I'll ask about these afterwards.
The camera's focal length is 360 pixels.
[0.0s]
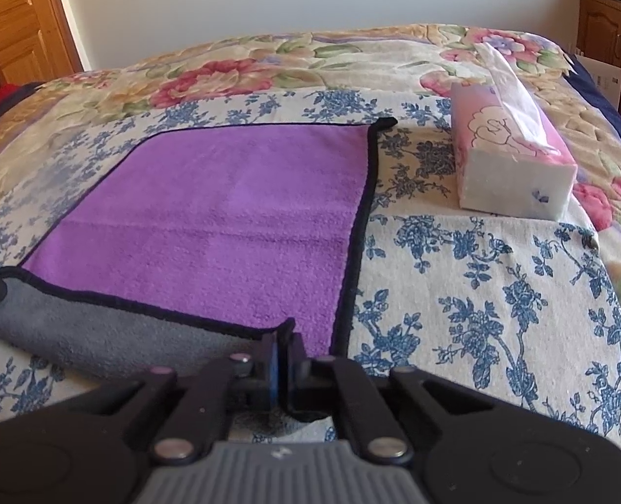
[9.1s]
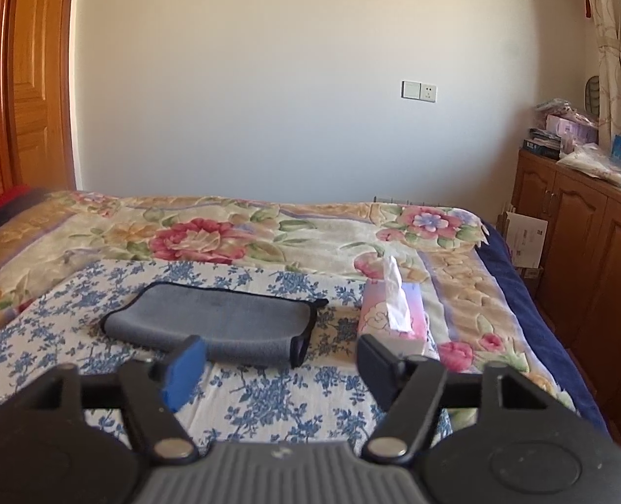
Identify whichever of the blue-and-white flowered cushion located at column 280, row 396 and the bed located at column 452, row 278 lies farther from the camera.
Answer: bed
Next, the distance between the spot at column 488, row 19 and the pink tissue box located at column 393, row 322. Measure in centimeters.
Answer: 160.9
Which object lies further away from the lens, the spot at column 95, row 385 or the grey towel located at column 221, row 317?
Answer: grey towel located at column 221, row 317
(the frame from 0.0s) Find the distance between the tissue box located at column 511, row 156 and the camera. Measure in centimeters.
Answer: 20.0
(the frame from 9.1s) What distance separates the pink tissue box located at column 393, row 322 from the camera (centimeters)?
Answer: 40.3
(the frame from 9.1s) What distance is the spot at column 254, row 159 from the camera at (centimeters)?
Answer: 163.7
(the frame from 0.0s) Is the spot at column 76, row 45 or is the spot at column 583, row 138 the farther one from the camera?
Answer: spot at column 76, row 45
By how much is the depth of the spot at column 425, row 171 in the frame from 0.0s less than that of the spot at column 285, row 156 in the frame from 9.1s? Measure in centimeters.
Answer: 134.4
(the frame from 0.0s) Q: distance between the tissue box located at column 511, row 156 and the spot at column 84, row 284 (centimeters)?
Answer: 29.2
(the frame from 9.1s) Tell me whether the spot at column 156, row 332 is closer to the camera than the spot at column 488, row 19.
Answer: yes
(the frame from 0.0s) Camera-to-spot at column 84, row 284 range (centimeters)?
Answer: 21.0
